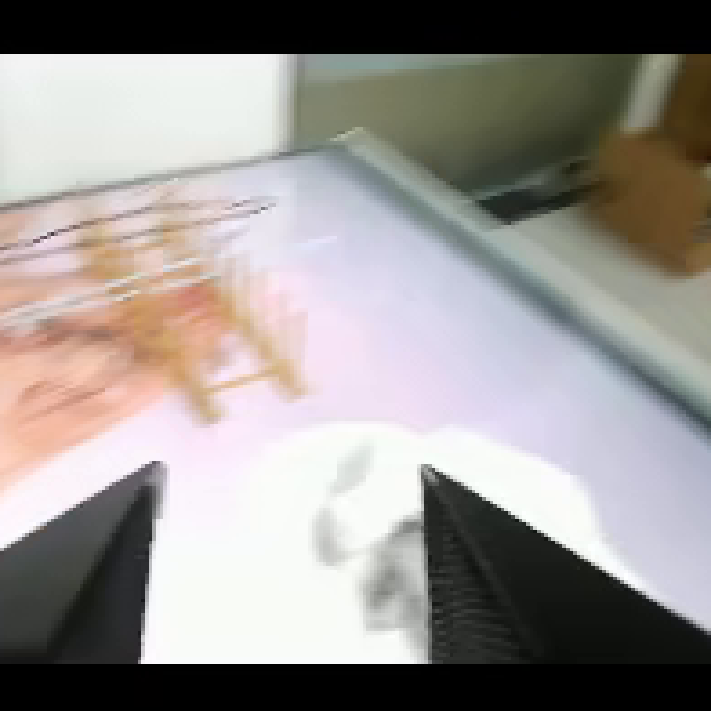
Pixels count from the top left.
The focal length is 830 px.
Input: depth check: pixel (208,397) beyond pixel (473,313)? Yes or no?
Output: no
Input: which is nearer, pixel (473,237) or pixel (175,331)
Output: pixel (175,331)
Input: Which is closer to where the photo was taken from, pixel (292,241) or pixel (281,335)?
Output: pixel (281,335)
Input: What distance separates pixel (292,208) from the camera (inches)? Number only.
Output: 46.2
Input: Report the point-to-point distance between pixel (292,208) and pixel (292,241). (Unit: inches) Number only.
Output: 3.8
